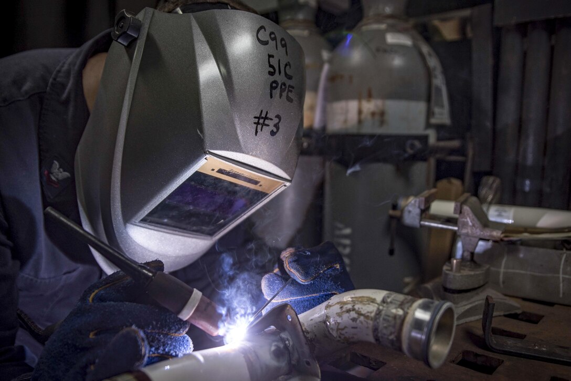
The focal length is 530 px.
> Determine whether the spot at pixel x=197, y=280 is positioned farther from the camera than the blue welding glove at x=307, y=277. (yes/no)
yes
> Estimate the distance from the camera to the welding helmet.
~614 mm
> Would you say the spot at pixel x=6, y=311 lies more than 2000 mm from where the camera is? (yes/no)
no
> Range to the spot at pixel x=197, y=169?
~623 mm
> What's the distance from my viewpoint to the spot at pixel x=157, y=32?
~644 mm
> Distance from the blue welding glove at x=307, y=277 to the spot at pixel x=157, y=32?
~354 mm
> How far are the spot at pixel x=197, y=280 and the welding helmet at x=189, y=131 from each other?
~367 mm
